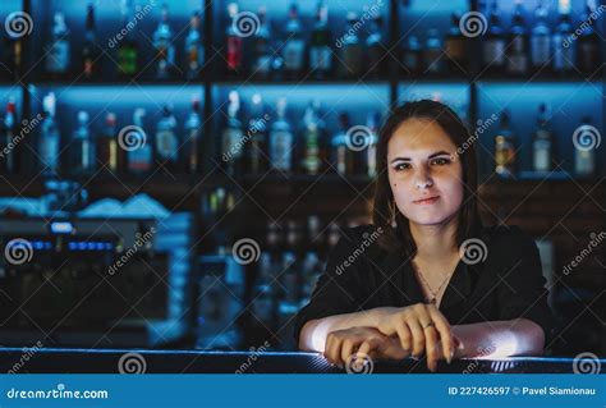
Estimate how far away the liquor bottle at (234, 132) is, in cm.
267.4
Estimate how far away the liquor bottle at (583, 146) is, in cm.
261.3
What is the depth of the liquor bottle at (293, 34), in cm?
270.9
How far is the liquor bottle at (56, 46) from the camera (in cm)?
277.7
